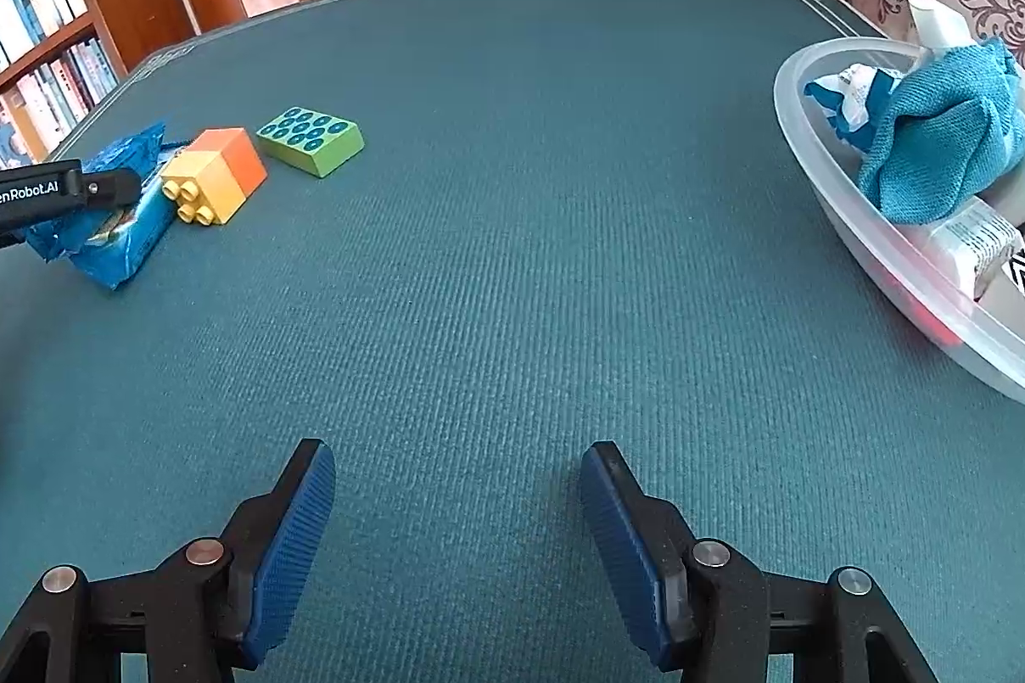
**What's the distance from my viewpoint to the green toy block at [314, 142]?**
9.2 in

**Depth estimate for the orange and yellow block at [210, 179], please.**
8.6 in

